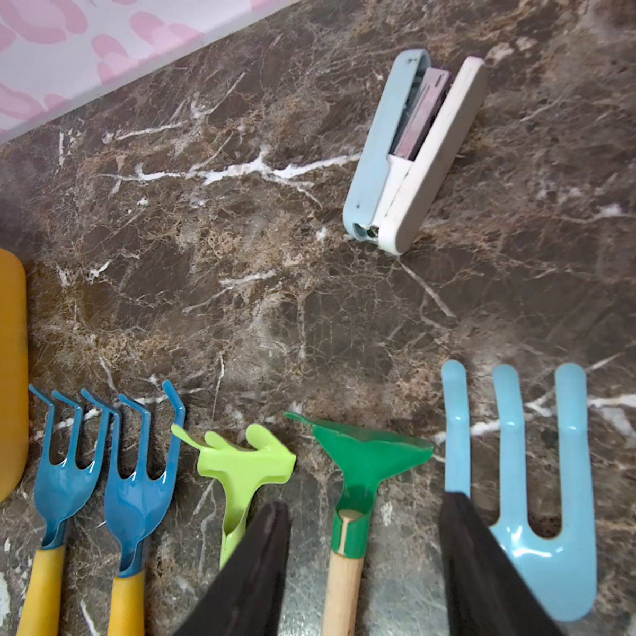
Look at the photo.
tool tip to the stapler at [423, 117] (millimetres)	190
